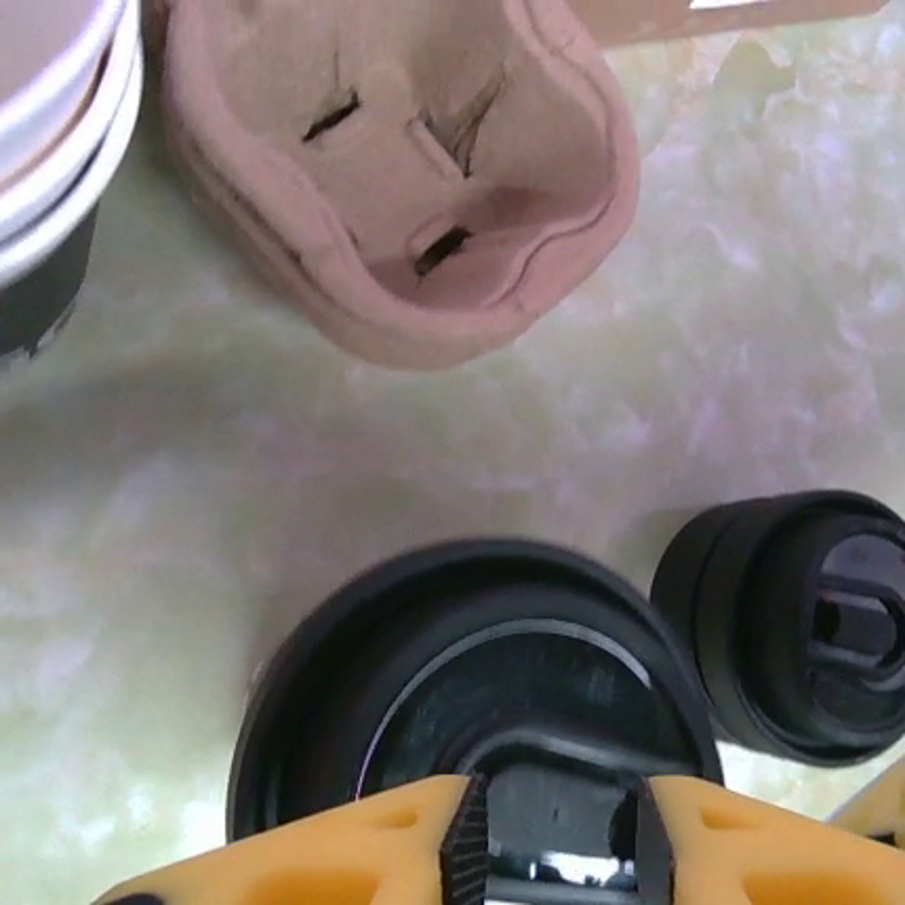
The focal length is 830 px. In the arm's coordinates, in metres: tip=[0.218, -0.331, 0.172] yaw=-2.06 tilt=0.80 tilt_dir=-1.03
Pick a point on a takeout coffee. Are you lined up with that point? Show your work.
Takeout coffee: pixel (805, 626)
Spot straight below the gripper: (450, 727)
Error right in the picture ≈ 0.128 m
Error up in the picture ≈ 0.016 m
Picture right, in the arm's axes = (cos(yaw), sin(yaw)) = (cos(-2.06), sin(-2.06)) = (-0.470, -0.883)
Picture up, in the arm's axes = (-sin(yaw), cos(yaw)) = (0.883, -0.470)
Move = error right · picture right + error up · picture up = 0.128 · (-0.470, -0.883) + 0.016 · (0.883, -0.470) = (-0.046, -0.121) m
Goal = tip + move = (0.218, -0.331) + (-0.046, -0.121) = (0.172, -0.452) m
Length of the move = √((-0.046)² + (-0.121)²) = 0.129 m
Lined up (within 0.02 m)? 0.129 ≥ 0.02, so no
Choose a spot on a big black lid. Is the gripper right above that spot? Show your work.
Big black lid: pixel (331, 695)
Spot straight below the gripper: (450, 727)
Error right in the picture ≈ -0.017 m
Error up in the picture ≈ 0.004 m
Picture right, in the arm's axes = (cos(yaw), sin(yaw)) = (cos(-2.06), sin(-2.06)) = (-0.470, -0.883)
Picture up, in the arm's axes = (-sin(yaw), cos(yaw)) = (0.883, -0.470)
Move = error right · picture right + error up · picture up = -0.017 · (-0.470, -0.883) + 0.004 · (0.883, -0.470) = (0.012, 0.013) m
Goal = tip + move = (0.218, -0.331) + (0.012, 0.013) = (0.230, -0.318) m
Length of the move = √(0.012² + 0.013²) = 0.018 m
Lined up (within 0.02 m)? 0.018 < 0.02, so yes
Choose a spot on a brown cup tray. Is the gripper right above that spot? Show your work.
Brown cup tray: pixel (510, 127)
Spot straight below the gripper: (450, 727)
Error right in the picture ≈ 0.040 m
Error up in the picture ≈ 0.155 m
Picture right, in the arm's axes = (cos(yaw), sin(yaw)) = (cos(-2.06), sin(-2.06)) = (-0.470, -0.883)
Picture up, in the arm's axes = (-sin(yaw), cos(yaw)) = (0.883, -0.470)
Move = error right · picture right + error up · picture up = 0.040 · (-0.470, -0.883) + 0.155 · (0.883, -0.470) = (0.118, -0.108) m
Goal = tip + move = (0.218, -0.331) + (0.118, -0.108) = (0.336, -0.439) m
Length of the move = √(0.118² + (-0.108)²) = 0.160 m
Lined up (within 0.02 m)? 0.160 ≥ 0.02, so no
